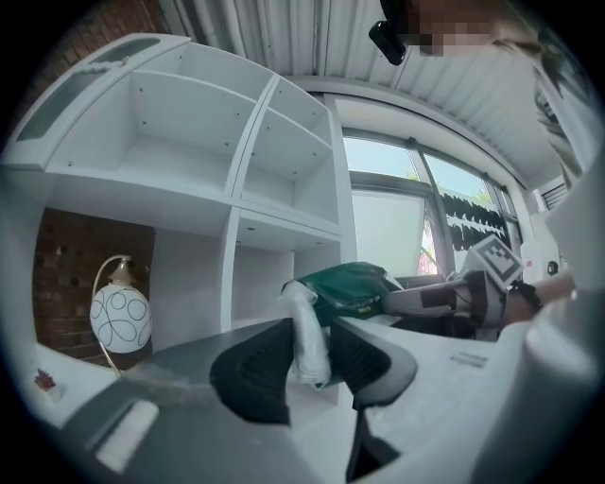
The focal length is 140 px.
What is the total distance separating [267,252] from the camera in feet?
1.560

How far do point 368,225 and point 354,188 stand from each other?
0.322m

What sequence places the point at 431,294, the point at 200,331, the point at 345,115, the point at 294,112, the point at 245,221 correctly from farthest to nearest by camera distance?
the point at 345,115
the point at 294,112
the point at 200,331
the point at 245,221
the point at 431,294

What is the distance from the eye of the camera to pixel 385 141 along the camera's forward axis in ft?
3.967

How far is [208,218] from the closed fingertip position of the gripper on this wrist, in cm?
27.8

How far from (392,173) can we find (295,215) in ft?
4.558

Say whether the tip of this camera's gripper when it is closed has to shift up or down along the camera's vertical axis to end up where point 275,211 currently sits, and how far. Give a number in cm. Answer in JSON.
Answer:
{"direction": "up", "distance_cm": 11.5}

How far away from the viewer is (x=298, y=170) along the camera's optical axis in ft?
1.799

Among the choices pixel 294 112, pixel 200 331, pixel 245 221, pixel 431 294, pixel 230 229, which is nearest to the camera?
pixel 431 294

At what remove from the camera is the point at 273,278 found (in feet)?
1.551

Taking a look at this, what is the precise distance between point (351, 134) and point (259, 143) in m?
1.272

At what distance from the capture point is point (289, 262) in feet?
1.706

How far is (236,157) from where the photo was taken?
9.02 inches

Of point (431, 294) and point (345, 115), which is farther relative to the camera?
point (345, 115)

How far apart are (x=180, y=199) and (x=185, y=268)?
0.394m

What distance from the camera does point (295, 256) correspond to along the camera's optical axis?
52.3 centimetres

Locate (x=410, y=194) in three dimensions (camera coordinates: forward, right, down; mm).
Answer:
(1039, 908, -434)

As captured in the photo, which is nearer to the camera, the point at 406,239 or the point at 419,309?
the point at 419,309

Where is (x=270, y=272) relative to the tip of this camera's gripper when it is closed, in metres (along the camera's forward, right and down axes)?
(0.360, -0.127, 0.044)

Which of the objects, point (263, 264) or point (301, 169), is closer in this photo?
point (263, 264)

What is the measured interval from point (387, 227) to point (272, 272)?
1.067 meters

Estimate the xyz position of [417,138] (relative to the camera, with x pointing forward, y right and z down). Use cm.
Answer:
(113.1, 124.4, -118.4)

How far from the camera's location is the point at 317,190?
475 mm

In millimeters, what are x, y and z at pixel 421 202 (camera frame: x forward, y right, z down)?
(1128, 1108, -400)

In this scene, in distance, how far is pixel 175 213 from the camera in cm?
22.4

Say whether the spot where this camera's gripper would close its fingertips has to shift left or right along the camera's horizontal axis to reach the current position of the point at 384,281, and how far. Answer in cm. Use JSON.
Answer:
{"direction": "right", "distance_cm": 8.8}

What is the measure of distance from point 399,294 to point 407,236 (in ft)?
4.238
